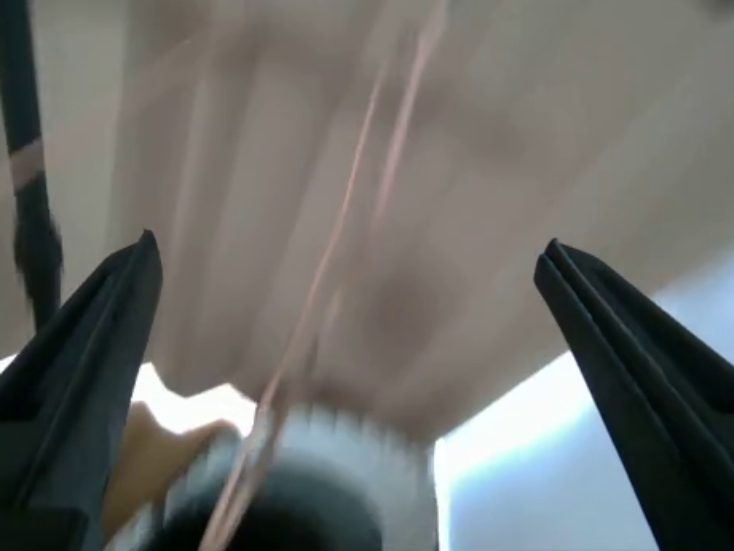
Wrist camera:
Prompt: which is nearer, the spot at pixel (394, 182) or the spot at pixel (581, 529)
Use a full sentence.
Response: Out of the spot at pixel (394, 182) and the spot at pixel (581, 529), closest to the camera is the spot at pixel (394, 182).

Prompt: What is the Euclidean distance between the spot at pixel (131, 229) and the spot at pixel (591, 219)? Use a full sentence.
Response: As the crow flies, the spot at pixel (131, 229) to the spot at pixel (591, 219) is 66 centimeters.

Prompt: From where the camera is, is the spot at pixel (438, 150) the more distant one compared to the spot at pixel (591, 219)? (Y/N)
Response: N

Prompt: Distance of the spot at pixel (686, 47) from the lens? Use a full sentence.
Response: The spot at pixel (686, 47) is at a depth of 56 centimeters.

Prompt: The spot at pixel (581, 529) to the spot at pixel (394, 182), how far? Use a full sentence.
Response: In the real scene, the spot at pixel (581, 529) and the spot at pixel (394, 182) are separated by 59 centimeters, point to point.

Prompt: Find which of the spot at pixel (131, 229) and the spot at pixel (110, 109) lies farther from the camera. Use a full sentence.
Response: Of the two, the spot at pixel (131, 229) and the spot at pixel (110, 109), the farther is the spot at pixel (131, 229).

